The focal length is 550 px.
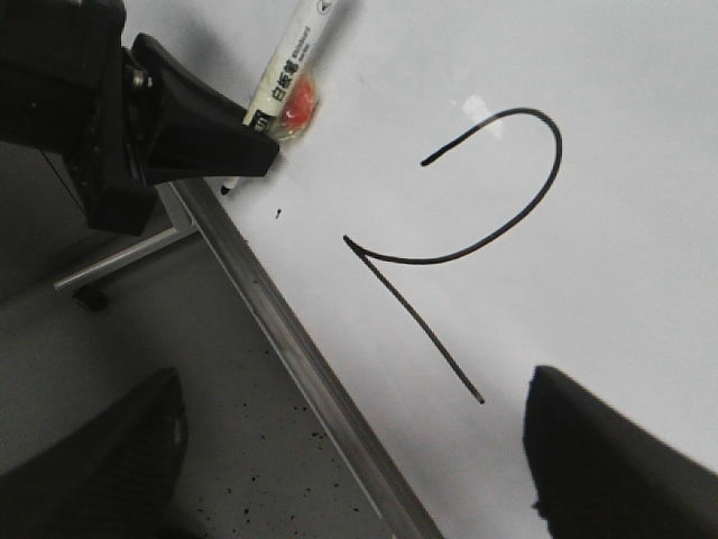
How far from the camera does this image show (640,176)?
0.194 m

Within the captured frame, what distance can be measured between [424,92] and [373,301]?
0.099 meters

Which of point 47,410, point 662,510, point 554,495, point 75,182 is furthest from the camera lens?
point 47,410

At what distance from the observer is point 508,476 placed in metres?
0.222

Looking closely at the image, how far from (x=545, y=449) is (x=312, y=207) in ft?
0.663

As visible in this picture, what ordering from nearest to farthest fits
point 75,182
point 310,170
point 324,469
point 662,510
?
point 662,510 → point 75,182 → point 310,170 → point 324,469

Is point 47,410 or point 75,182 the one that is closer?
point 75,182

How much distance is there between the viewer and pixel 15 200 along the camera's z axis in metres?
1.088

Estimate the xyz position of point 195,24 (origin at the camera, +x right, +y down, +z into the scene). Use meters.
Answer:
(-0.107, -0.148, 0.352)

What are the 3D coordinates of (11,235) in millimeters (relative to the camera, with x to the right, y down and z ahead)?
(-733, -47, 1155)

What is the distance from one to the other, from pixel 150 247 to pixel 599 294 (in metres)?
1.260

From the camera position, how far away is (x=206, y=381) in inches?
47.35

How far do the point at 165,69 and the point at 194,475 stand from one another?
1032mm

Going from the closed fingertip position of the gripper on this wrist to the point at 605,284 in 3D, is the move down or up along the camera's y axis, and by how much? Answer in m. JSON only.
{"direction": "up", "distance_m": 0.022}

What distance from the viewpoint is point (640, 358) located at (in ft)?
0.635

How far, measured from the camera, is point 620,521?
0.081m

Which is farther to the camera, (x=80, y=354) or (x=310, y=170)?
(x=80, y=354)

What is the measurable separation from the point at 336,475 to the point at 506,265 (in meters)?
0.960

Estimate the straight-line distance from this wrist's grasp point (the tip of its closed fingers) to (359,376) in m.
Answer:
0.154

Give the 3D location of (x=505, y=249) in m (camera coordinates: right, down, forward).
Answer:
(0.058, -0.003, 0.224)

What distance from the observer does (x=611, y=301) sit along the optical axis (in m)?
0.199

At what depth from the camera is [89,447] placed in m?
0.081

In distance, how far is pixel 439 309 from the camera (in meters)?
0.242

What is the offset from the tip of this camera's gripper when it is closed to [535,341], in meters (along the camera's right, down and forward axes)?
(0.067, 0.001, 0.099)

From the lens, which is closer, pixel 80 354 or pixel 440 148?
pixel 440 148

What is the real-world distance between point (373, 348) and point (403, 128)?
105 mm

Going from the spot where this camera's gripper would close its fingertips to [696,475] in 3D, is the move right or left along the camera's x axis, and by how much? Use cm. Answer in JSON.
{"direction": "right", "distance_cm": 4.5}
